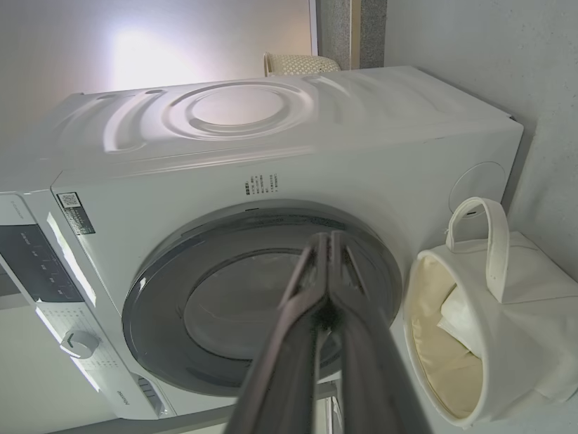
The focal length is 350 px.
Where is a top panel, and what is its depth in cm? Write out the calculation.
Location: (234, 107)
Edge pixels: (11, 147), (461, 91)
Apparent size = sqrt((461 - 11)**2 + (147 - 91)**2) = 453 px
True size ~ 80.1 cm
Depth = focal length * true size / apparent size = 350 * 80.1 / 453 = 61.9 cm
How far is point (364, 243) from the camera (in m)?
0.535
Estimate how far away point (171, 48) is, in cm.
122.3
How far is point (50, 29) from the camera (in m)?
1.094
